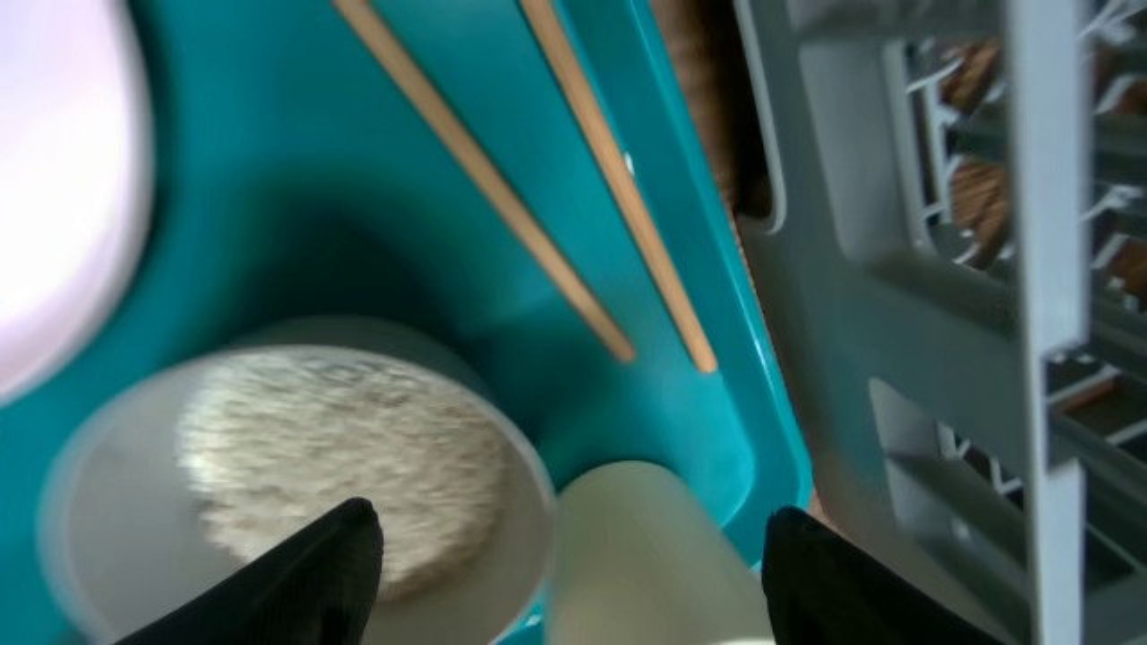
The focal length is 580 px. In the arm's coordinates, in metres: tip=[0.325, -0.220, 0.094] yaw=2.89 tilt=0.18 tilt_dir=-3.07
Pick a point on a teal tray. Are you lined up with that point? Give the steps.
Teal tray: at (359, 233)
Where the gripper would land: (521, 315)
Offset right in the image: about -0.044 m
Offset up in the image: about 0.028 m
Image right, in the arm's axes = (cos(yaw), sin(yaw)) = (cos(2.89), sin(2.89)) = (-0.969, 0.249)
Image up, in the arm's axes = (-sin(yaw), cos(yaw)) = (-0.249, -0.969)
Move = offset right * image right + offset up * image up = -0.044 * (-0.969, 0.249) + 0.028 * (-0.249, -0.969) = (0.036, -0.038) m
New position = tip + move = (0.325, -0.220) + (0.036, -0.038) = (0.361, -0.258) m
Length of the move = sqrt(0.036^2 + (-0.038)^2) = 0.052 m
Lined up (within 0.02 m)? 0.052 >= 0.02, so no
